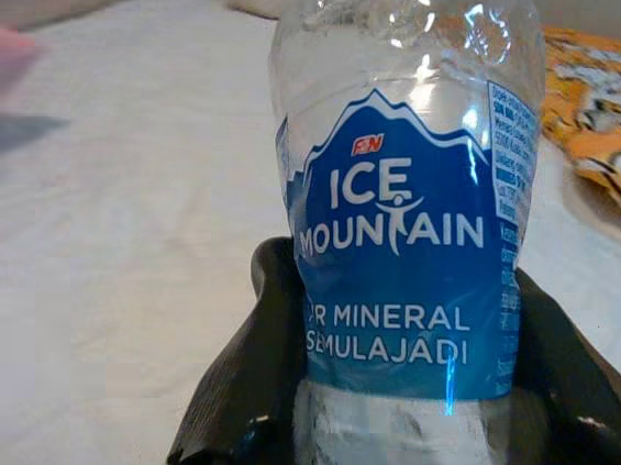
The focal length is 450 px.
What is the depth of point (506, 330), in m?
0.067
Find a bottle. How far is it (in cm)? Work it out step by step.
Location: (409, 77)
Endpoints: (294, 239), (521, 239)
Size in the image = 521 − 294 = 227 px
True size ≈ 3.7 cm
Distance from the camera = focal length × true size / size in the image = 450 × 3.7 / 227 = 7.3 cm
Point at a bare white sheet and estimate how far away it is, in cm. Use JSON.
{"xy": [140, 195], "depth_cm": 38.7}
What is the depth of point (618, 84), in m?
0.884
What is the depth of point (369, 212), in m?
0.064
